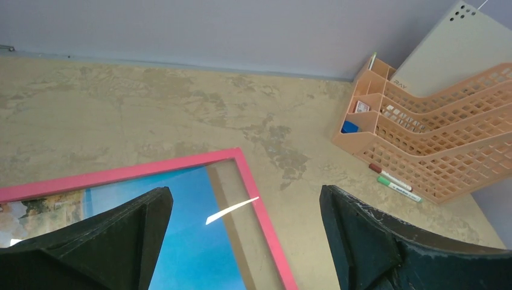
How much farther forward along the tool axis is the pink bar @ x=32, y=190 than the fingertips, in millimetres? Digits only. 137
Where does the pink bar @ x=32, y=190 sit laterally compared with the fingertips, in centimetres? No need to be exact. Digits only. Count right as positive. -34
